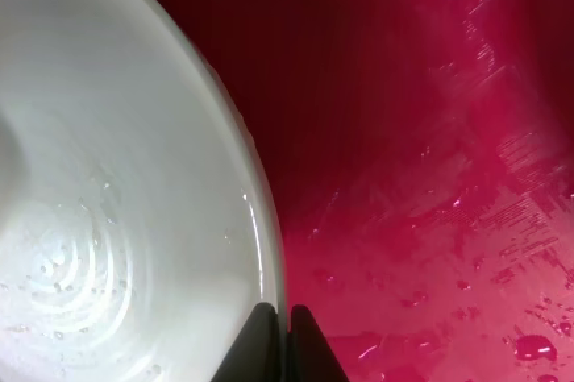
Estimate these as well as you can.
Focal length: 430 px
Is the white plate seen at <119, 218> on the left or right of the gripper as seen in the photo?
left
The white plate seen at <119, 218> is how far from the camera?
approximately 12.4 cm
